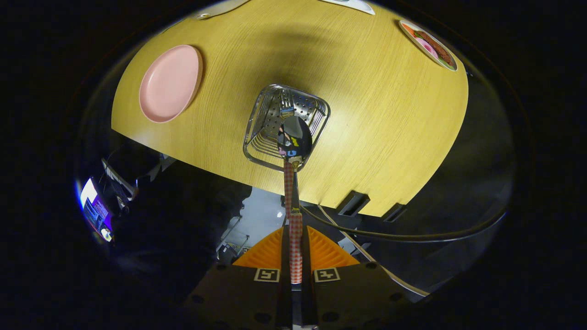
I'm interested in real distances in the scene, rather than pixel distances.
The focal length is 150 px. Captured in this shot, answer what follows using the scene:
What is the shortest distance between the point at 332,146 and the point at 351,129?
1.97 inches

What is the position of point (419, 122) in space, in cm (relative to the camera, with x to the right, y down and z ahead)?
(24.7, -11.4, 21.4)

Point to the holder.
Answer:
(257, 137)

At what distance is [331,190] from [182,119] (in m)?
0.375

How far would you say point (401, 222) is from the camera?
0.428 meters

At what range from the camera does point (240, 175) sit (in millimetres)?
311

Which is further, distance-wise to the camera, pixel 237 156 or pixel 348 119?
pixel 237 156

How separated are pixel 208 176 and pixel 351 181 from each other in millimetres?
405

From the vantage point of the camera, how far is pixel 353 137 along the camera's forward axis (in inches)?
9.81

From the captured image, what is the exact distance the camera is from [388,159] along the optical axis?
27.1 cm

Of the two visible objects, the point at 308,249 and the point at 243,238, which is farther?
the point at 243,238

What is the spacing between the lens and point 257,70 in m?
0.184

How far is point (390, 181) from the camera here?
30.5 centimetres

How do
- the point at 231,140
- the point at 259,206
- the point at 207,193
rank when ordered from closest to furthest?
1. the point at 231,140
2. the point at 207,193
3. the point at 259,206

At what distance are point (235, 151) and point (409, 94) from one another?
0.363 metres

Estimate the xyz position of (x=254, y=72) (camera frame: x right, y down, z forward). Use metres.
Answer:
(-0.070, -0.185, 0.186)

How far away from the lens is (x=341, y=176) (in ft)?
0.990

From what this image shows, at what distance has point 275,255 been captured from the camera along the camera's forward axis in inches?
3.46
